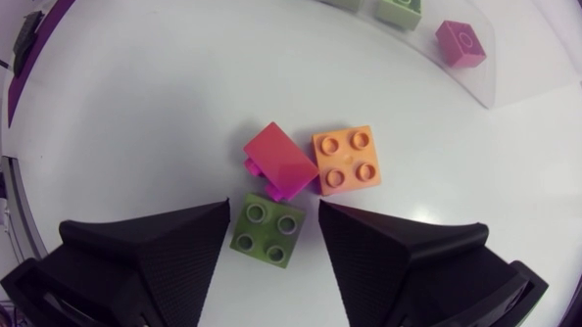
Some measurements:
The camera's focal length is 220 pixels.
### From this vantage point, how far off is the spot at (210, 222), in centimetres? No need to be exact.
9 centimetres

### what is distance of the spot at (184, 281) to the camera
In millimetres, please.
66 millimetres

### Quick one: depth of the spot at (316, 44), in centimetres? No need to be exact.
14 centimetres

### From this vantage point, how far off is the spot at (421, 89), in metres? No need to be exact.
0.13 metres

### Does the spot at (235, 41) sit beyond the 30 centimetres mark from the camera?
No

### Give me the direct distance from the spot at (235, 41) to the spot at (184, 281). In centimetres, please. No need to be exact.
15 centimetres

